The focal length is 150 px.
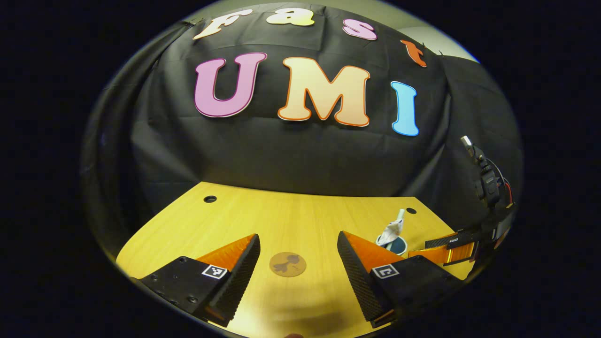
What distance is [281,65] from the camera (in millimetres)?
404

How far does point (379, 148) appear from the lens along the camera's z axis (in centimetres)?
54.6

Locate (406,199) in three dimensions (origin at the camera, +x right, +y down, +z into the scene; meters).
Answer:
(0.539, 0.160, 0.618)

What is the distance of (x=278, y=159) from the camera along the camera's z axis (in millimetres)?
549

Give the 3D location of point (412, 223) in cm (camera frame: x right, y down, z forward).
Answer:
(42.3, 22.3, 41.7)

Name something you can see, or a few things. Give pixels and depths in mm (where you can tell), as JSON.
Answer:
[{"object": "toothpaste tube", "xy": [392, 227]}, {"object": "coaster", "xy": [287, 264], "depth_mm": 268}]

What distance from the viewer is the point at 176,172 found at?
0.506 m

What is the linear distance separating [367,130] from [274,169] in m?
0.396

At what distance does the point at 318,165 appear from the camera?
0.570 meters

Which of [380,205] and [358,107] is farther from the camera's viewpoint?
[380,205]

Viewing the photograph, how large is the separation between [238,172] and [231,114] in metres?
0.255

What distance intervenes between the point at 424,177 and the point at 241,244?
2.832 feet

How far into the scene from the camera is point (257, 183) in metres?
0.589

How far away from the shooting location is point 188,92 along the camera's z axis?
39.1 cm

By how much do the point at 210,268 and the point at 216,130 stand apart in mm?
547

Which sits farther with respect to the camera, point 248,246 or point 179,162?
point 179,162

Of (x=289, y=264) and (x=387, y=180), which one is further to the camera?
(x=387, y=180)

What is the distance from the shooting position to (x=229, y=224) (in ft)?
1.231
